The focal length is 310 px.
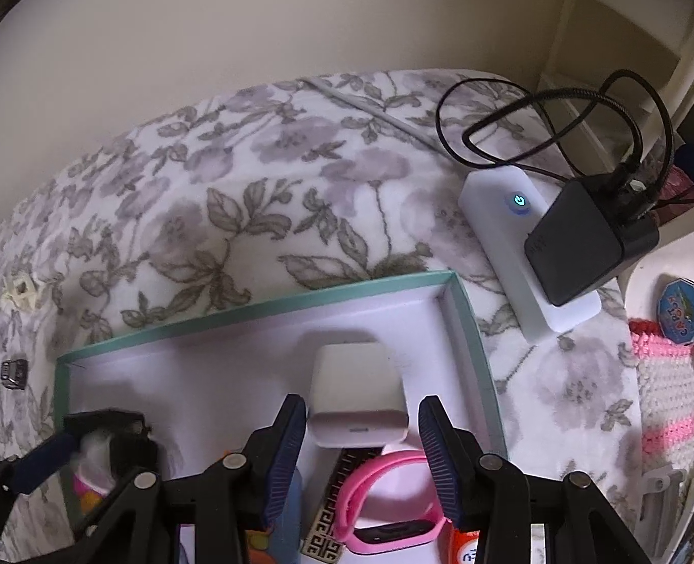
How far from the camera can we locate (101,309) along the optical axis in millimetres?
205

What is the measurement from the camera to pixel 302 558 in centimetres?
12.1

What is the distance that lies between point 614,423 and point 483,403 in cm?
11.2

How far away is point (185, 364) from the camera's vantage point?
176 millimetres

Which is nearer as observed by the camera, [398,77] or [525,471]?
[525,471]

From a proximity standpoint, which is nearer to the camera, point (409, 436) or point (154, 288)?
point (409, 436)

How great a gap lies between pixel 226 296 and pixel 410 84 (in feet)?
0.929

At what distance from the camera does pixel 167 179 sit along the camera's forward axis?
25.7cm

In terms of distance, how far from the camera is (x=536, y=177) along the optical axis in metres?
0.218

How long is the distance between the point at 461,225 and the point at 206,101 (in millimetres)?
336

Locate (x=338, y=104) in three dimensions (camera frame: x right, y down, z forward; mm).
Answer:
(-10, -178, 274)

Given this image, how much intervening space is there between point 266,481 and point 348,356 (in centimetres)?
7.9

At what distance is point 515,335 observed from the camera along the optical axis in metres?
0.167

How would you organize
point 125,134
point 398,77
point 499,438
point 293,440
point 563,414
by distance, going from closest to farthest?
point 293,440, point 499,438, point 563,414, point 398,77, point 125,134

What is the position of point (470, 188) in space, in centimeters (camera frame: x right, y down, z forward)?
(8.0, -6.3, 18.8)

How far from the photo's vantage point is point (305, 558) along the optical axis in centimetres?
12.1

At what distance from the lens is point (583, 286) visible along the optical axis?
114 mm

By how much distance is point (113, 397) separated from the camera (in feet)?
0.560

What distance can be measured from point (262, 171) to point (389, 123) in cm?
11.8

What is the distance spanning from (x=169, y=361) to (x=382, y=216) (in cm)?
17.3

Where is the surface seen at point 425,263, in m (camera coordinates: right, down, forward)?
(0.049, -0.012, 0.192)

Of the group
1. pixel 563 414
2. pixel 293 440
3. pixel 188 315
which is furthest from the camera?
pixel 188 315

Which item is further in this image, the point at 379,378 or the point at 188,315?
the point at 188,315
